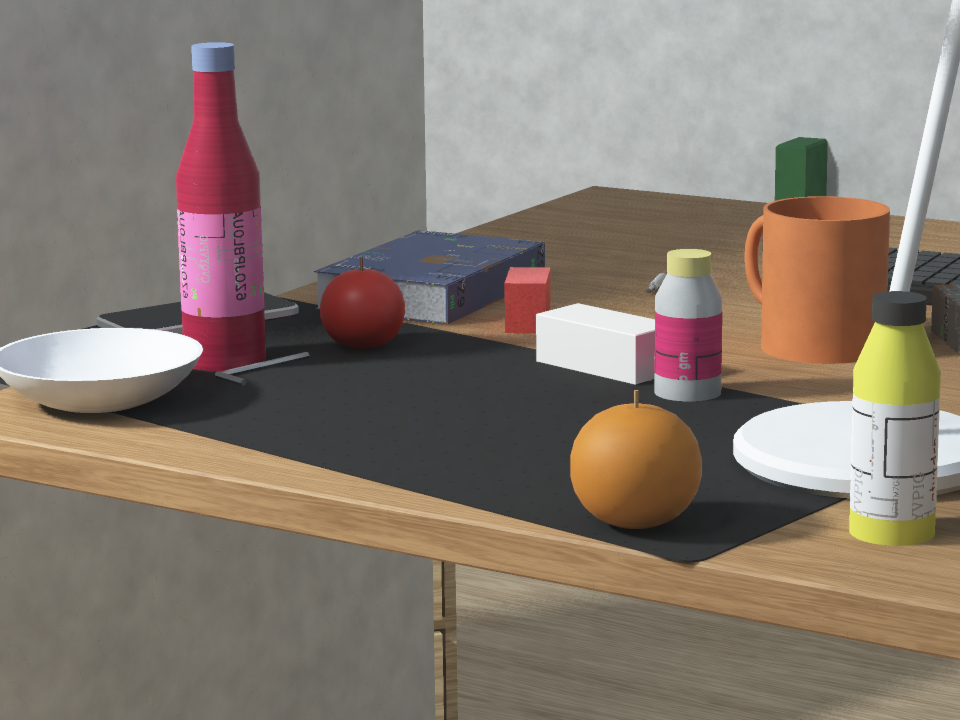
- nearer item, the surface at (x=890, y=241) vs the surface at (x=232, y=102): The surface at (x=232, y=102)
- farthest of the hex key seen at (x=257, y=366) and the bottle seen at (x=895, y=426): The hex key
- the box seen at (x=597, y=342) depth: 1.7 m
- the mug seen at (x=818, y=275) depth estimate: 1.8 m
- the surface at (x=431, y=303) camera depth: 1.9 m
